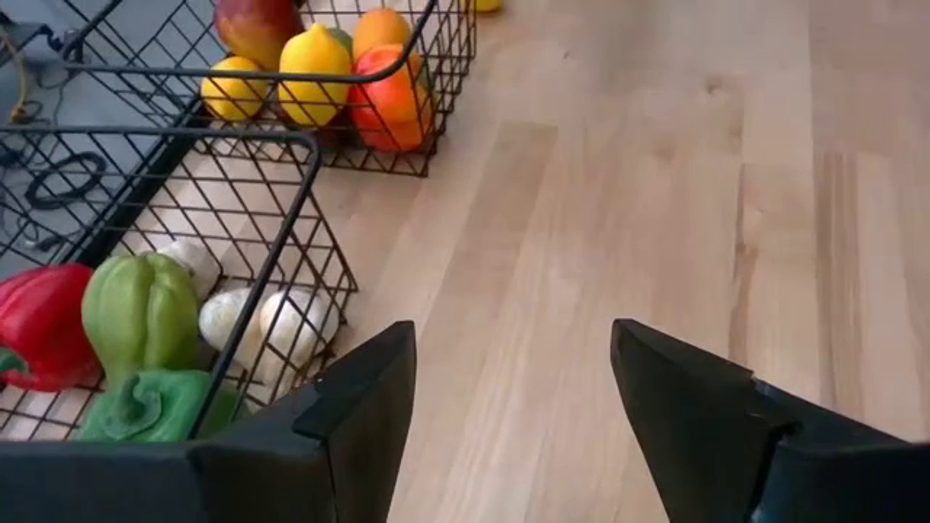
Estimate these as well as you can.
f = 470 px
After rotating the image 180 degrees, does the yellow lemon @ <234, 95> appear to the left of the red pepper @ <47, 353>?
yes
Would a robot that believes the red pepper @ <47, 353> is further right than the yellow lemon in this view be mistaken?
yes
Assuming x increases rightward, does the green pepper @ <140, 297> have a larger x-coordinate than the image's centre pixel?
no
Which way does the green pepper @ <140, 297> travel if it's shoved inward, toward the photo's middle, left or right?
right
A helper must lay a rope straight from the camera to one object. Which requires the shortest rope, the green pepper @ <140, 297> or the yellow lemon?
the green pepper
